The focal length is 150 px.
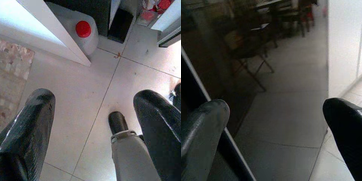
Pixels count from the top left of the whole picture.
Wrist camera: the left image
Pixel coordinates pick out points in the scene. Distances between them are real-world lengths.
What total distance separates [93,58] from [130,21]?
210mm

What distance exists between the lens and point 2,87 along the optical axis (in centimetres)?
77.6

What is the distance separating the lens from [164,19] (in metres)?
0.50

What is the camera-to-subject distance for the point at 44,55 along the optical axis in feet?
2.26

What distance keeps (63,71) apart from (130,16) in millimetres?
354

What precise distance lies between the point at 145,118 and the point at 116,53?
0.60 metres

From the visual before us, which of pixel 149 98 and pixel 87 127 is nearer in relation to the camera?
pixel 149 98

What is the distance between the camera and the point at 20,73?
761mm

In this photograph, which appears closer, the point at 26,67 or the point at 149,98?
the point at 149,98

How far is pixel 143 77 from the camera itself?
0.64m

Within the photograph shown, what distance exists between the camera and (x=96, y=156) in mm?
690

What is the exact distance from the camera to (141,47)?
648mm

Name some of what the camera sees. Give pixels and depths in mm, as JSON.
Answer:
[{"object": "floor", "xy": [87, 75], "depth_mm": 678}]

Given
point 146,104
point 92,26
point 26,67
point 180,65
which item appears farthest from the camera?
point 26,67

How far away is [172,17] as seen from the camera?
0.47 m

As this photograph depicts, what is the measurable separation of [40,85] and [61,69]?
12.5 centimetres

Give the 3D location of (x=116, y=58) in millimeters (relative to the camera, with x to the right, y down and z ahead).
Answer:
(111, -136, 661)

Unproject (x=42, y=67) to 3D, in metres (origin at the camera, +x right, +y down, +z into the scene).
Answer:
(-0.221, -0.104, 0.695)
